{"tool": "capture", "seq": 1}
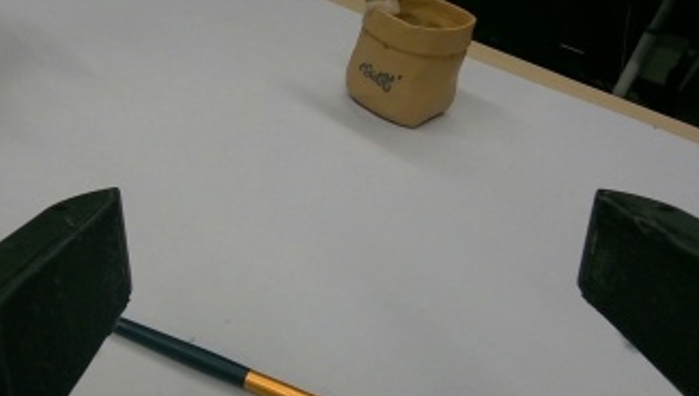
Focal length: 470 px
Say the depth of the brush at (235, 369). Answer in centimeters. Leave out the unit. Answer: 18.3
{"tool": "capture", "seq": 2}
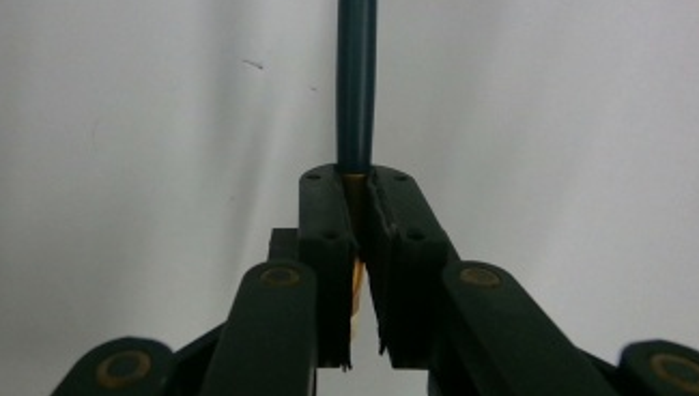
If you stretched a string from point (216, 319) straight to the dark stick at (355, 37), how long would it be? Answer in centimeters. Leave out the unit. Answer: 11.9
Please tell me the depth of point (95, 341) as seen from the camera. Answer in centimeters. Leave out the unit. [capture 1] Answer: 7.5
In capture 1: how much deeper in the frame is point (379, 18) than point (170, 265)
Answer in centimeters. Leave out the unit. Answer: 9.3
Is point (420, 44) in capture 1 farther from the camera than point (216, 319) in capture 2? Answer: Yes
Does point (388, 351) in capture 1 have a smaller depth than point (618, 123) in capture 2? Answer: No
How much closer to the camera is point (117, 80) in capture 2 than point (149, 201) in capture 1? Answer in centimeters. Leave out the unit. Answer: 13.2
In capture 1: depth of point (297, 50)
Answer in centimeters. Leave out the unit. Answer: 43.9
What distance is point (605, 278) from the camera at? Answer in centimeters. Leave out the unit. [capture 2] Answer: 20.6
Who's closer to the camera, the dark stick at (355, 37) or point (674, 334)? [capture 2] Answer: dark stick at (355, 37)
